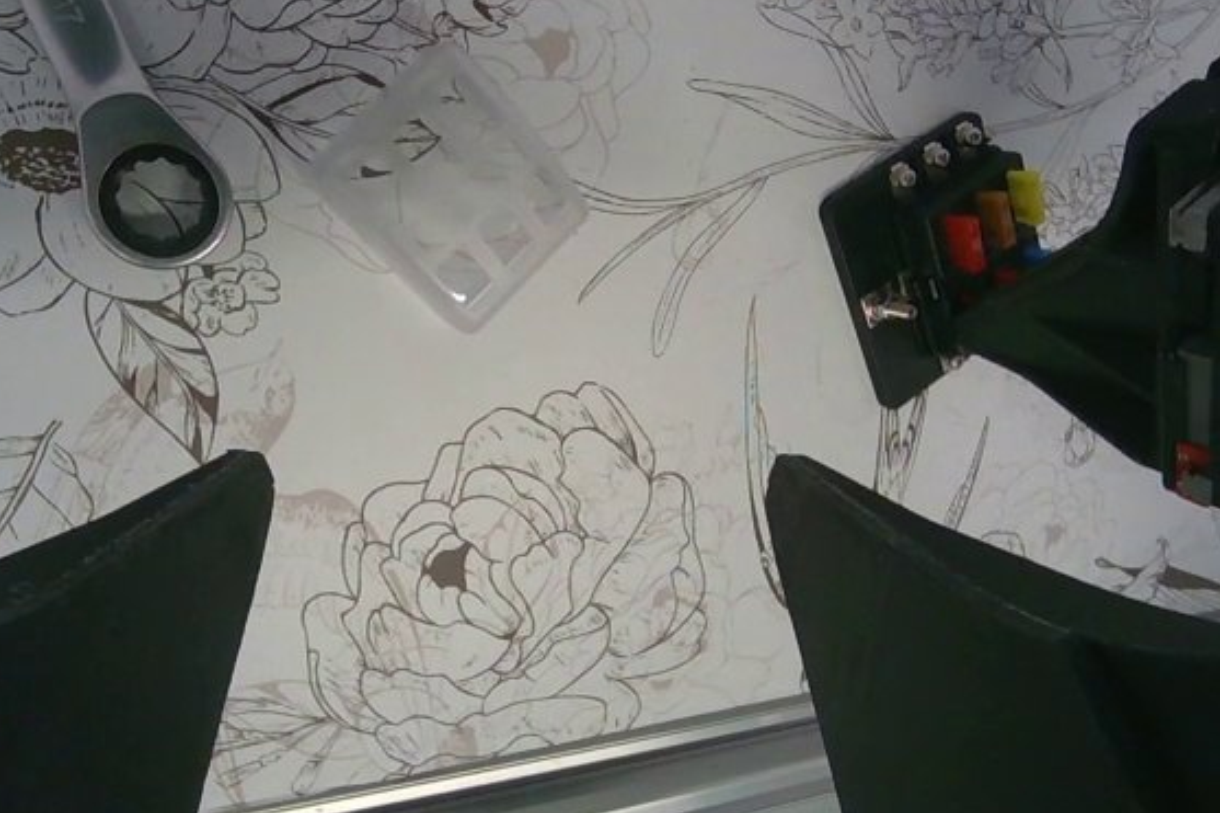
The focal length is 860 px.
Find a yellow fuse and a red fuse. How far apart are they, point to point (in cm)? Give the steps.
Yellow fuse: pixel (1023, 182), depth ≈ 28.0 cm
Red fuse: pixel (960, 226), depth ≈ 27.5 cm
Offset in the image plane ≈ 2.8 cm
Depth offset = 28.0 − 27.5 = 0.5 cm
Total distance = √(offset in the image plane² + depth offset²) = √(2.8² + 0.5²) = 2.8 cm
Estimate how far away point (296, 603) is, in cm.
24.7
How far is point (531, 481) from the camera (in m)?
0.267
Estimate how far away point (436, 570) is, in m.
0.262
